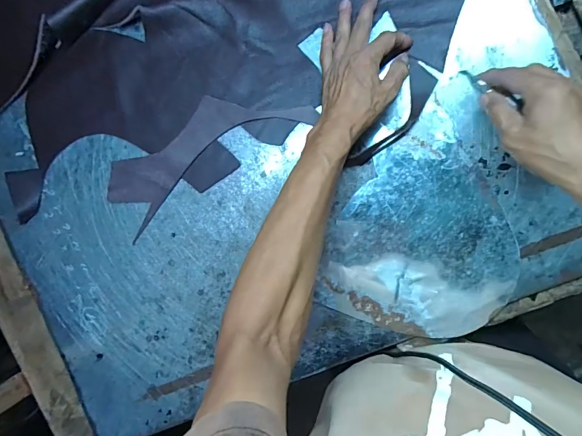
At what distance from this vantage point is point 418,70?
423 millimetres

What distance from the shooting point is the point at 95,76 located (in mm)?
478

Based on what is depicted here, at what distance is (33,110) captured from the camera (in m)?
0.508

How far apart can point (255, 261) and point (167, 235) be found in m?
0.230

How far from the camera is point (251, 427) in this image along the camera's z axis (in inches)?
8.52

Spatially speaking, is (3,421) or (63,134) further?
(3,421)

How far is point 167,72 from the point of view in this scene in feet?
1.533

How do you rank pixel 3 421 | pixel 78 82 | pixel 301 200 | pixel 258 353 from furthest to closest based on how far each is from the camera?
1. pixel 3 421
2. pixel 78 82
3. pixel 301 200
4. pixel 258 353

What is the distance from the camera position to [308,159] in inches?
14.41

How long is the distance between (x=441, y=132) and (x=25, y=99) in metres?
0.563

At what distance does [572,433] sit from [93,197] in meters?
0.568

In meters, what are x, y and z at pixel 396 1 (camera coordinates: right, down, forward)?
(0.124, -0.254, 0.420)

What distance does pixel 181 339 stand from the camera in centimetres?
50.6

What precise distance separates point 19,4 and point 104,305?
51.2cm

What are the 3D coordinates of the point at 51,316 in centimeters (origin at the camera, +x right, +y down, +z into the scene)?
(-36.0, 14.8, 53.7)

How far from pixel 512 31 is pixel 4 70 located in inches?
29.29

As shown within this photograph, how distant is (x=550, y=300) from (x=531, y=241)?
2.87 inches

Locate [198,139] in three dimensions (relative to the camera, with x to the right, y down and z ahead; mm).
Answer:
(-122, -104, 474)

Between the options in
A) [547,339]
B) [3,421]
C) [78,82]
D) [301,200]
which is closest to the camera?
[301,200]

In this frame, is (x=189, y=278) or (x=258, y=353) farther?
(x=189, y=278)

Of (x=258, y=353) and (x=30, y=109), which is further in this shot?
(x=30, y=109)

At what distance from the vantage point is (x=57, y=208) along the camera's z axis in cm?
52.0

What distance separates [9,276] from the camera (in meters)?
0.543
